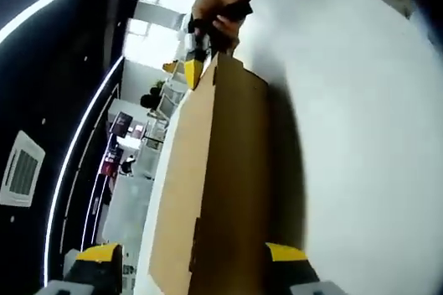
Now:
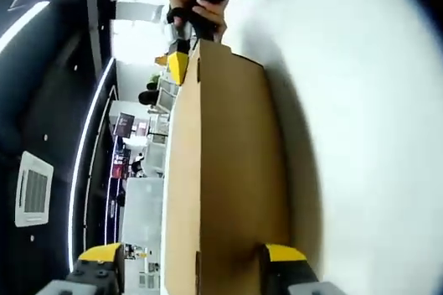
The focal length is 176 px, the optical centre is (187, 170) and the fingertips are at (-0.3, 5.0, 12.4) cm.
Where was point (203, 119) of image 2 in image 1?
[214, 122]
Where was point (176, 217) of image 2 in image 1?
[170, 216]
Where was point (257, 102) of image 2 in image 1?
[259, 114]
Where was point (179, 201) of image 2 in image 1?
[177, 200]
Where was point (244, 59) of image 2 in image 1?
[252, 75]
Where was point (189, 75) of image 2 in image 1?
[204, 81]
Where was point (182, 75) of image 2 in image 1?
[196, 81]
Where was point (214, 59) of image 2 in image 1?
[229, 70]
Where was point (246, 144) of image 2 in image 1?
[245, 152]
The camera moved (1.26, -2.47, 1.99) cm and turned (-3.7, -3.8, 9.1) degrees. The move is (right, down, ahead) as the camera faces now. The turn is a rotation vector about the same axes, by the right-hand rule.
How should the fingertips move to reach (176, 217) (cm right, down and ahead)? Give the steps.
Match in image 1: (170, 216)
Lens distortion: small
Corrected for the turn = (170, 216) rotated by (3.7, 3.8, -9.1) degrees = (188, 205)
Parallax in x = 188 − 176 = 12 px
Pixels from centre = 188 − 187 = 1 px
Depth = (focal length × move right − pixels from centre × move ahead) / parallax = (176 × 1.26 − 1 × 1.99) / 12 = (221.76 − 1.99) / 12 = 219.77 / 12 = 18.3 cm
Right of the camera = (x − centre x) × depth / focal length = (176 − 187) × 18.3 / 176 = -1.1 cm
Down from the camera = (y − centre y) × depth / focal length = (217 − 170) × 18.3 / 176 = 4.9 cm
From the fingertips = (right, down, depth) − fingertips = (-1.1, 4.9, 18.3) − (-0.3, 5.0, 12.4) = (-0.8, -0.1, 5.9) cm
Between the fingers? no
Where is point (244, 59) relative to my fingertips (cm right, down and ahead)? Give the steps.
Match in image 1: (252, 75)
Lens distortion: too large to triangulate
Depth ≈ 18.4 cm
Right of the camera ≈ 7.3 cm
Down from the camera ≈ -14.2 cm
From the fingertips = (right, down, depth) − fingertips = (7.3, -14.2, 18.4) − (-0.3, 5.0, 12.4) = (7.6, -19.2, 6.0) cm
Between the fingers? no
